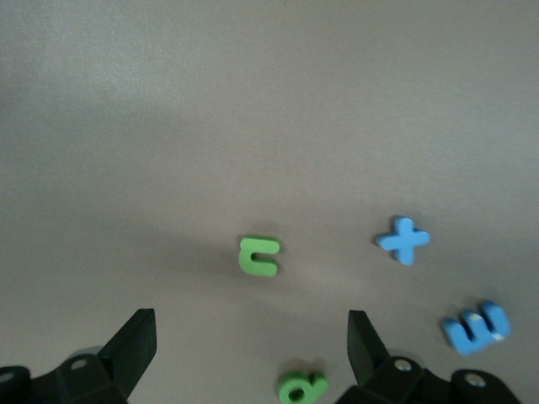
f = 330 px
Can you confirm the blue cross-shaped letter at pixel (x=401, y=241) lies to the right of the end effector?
yes
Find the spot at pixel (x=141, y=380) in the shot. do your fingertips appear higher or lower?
In the shot, the fingertips appear higher than the spot at pixel (x=141, y=380).
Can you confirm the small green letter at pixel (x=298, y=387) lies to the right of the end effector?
yes
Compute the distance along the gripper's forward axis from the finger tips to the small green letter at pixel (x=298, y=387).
5.0cm from the fingertips.
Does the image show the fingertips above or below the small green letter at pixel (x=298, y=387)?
The fingertips appear above the small green letter at pixel (x=298, y=387) in the image.
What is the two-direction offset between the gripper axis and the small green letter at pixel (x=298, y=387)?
Move the gripper 2.8cm to the right and 6.6cm down.
